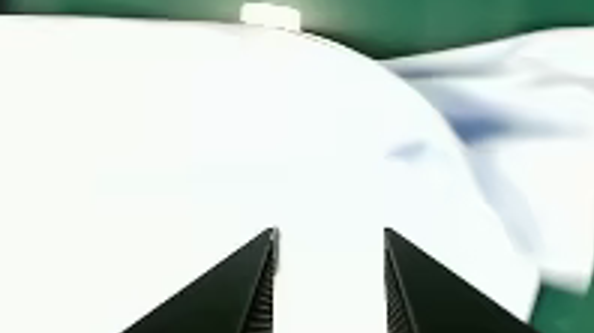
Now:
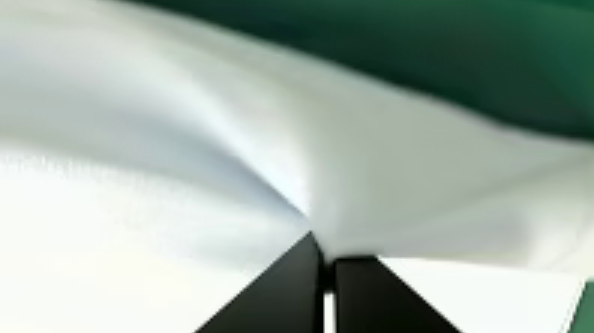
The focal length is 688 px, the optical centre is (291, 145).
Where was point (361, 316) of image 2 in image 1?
on the gripper
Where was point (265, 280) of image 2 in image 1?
on the gripper
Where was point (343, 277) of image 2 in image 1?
on the gripper
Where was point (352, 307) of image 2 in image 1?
on the gripper
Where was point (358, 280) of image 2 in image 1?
on the gripper
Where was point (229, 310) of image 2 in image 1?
on the gripper
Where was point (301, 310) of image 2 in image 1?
on the gripper
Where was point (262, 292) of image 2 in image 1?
on the gripper
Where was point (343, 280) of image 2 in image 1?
on the gripper
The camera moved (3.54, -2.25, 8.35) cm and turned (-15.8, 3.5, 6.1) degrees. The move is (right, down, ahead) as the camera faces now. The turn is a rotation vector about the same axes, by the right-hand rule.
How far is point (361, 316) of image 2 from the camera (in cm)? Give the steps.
Same point in image 1: it moves with the camera, so can't triangulate
Depth by eye ≈ 11.8 cm
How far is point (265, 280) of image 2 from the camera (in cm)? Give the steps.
Same point in image 1: it moves with the camera, so can't triangulate
Depth by eye ≈ 13.4 cm
